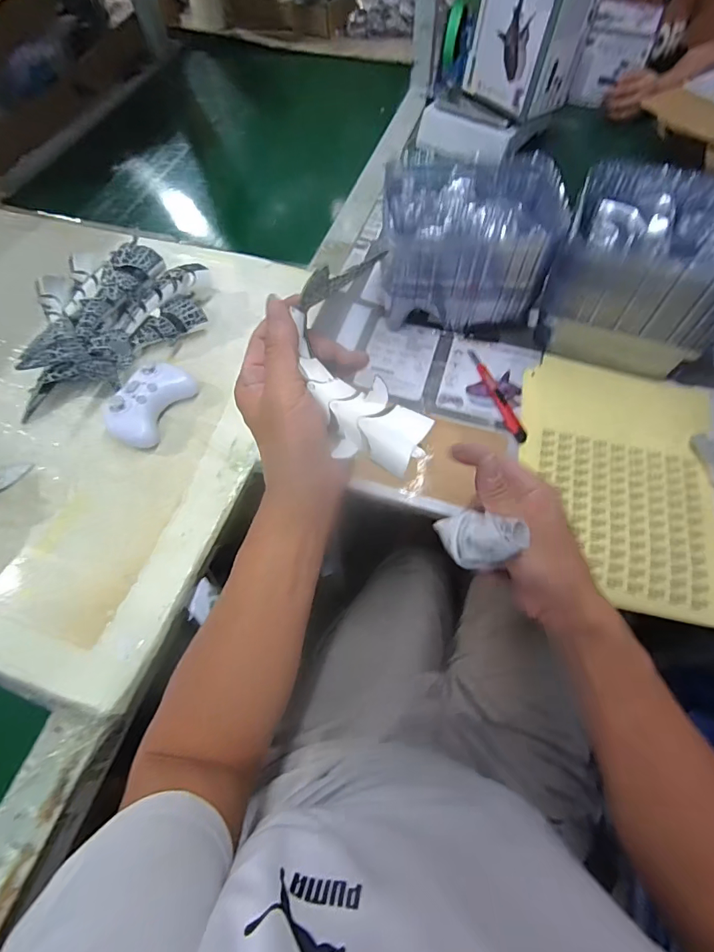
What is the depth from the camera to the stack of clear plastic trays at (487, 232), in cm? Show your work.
Opposite edges: (382, 228), (569, 228)
Real span across the line of sight ≈ 24.9 cm
Span in pixels = 569 − 382 = 187 px
Focal length ≈ 440 px
Distance from the camera = focal length × real span / span in pixels = 440 × 24.9 / 187 = 58.6 cm
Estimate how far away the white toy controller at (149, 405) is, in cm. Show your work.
Opposite edges: (177, 367), (118, 441)
Real span across the line of sight ≈ 11.4 cm
Span in pixels = √((177 − 118)² + (441 − 367)²) = 95 px
Distance from the camera = focal length × real span / span in pixels = 440 × 11.4 / 95 = 52.8 cm
